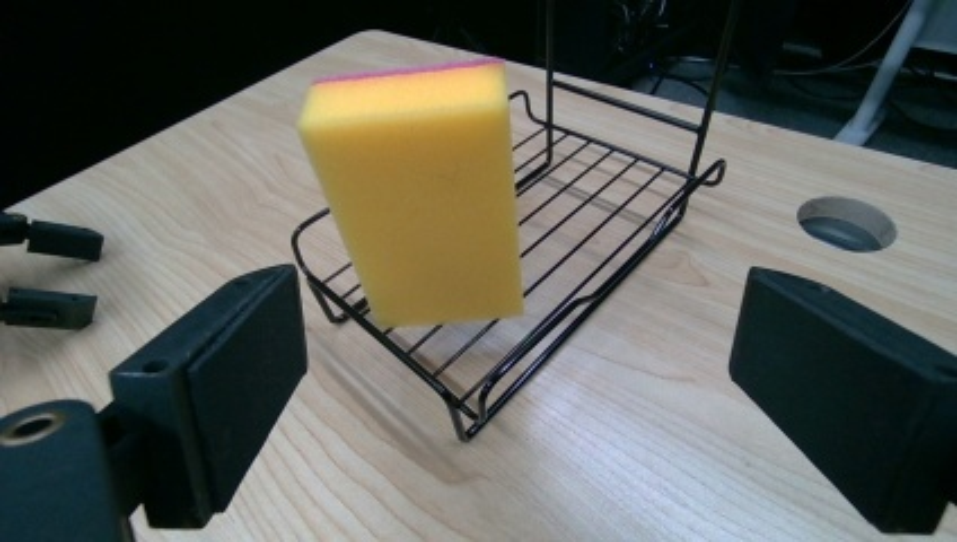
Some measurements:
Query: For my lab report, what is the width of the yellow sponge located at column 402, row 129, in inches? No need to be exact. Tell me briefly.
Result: Looks like 3 inches.
